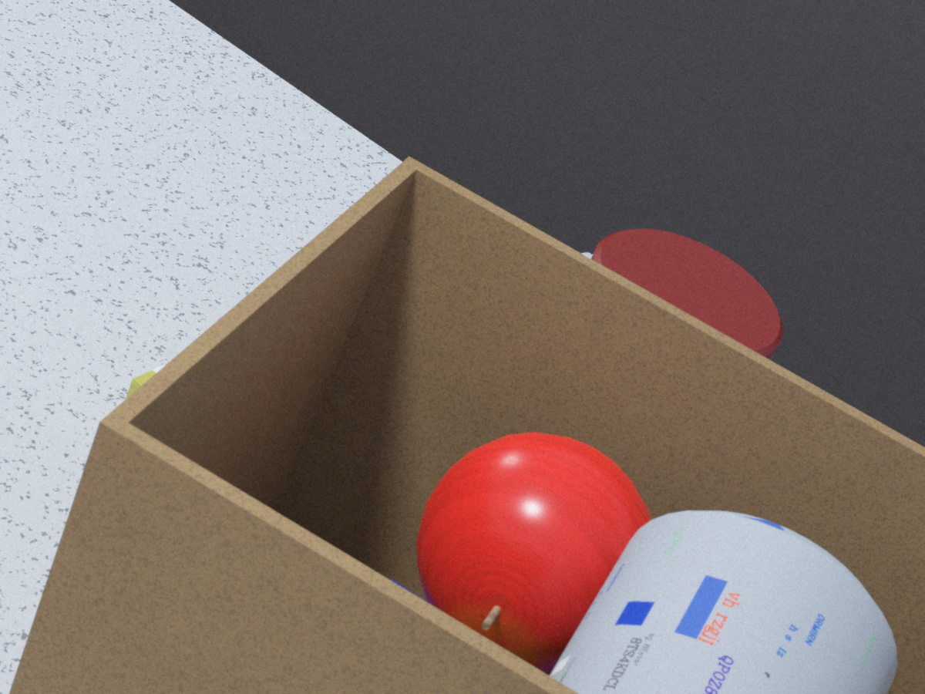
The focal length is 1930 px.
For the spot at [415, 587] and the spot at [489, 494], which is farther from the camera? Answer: spot at [415, 587]
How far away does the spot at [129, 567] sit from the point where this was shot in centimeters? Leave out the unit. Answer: 51.9
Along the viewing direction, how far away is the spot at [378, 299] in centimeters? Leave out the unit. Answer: 69.0
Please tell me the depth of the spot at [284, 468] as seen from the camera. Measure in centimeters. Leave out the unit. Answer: 72.4
